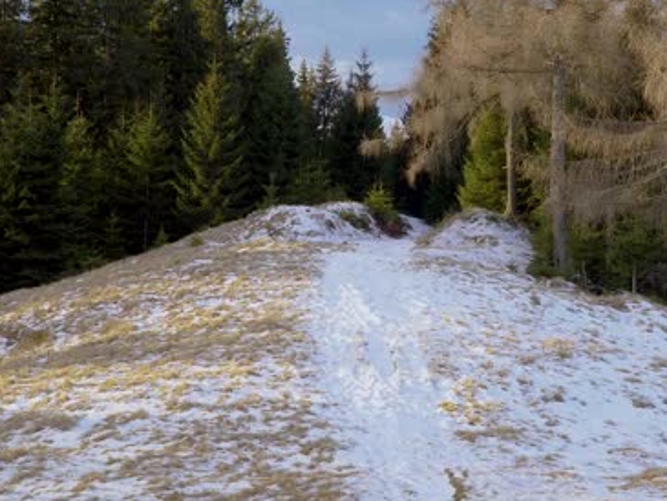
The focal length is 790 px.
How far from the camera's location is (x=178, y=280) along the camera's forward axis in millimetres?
19520

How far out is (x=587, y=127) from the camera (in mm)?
20156

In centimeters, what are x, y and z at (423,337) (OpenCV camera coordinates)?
(171, 165, 1482)

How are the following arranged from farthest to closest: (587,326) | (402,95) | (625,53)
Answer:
(402,95) → (625,53) → (587,326)

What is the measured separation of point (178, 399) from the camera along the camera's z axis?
12.5 m

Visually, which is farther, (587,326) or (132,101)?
(132,101)

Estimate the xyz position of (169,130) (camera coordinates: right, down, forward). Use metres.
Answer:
(-8.86, -6.49, 43.48)

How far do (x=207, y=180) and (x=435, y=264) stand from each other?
18850 mm

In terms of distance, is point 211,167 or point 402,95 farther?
point 211,167

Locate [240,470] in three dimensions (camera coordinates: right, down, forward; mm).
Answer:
(-1170, 2791, 10085)

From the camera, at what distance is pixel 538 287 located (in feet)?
61.0

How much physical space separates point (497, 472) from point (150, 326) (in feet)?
29.7

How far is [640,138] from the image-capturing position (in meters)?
18.8

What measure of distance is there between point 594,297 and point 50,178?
926 inches

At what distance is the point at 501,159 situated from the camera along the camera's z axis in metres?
32.7

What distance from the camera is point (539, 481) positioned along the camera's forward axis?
970 cm

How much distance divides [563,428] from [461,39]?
45.9 feet

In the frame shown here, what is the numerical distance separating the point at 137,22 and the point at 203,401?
1522 inches

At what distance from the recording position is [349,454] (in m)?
10.4

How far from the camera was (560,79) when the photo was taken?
21655 millimetres

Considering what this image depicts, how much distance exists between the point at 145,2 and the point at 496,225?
29.6 meters

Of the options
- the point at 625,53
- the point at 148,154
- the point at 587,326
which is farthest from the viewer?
the point at 148,154

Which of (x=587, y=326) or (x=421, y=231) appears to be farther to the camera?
(x=421, y=231)
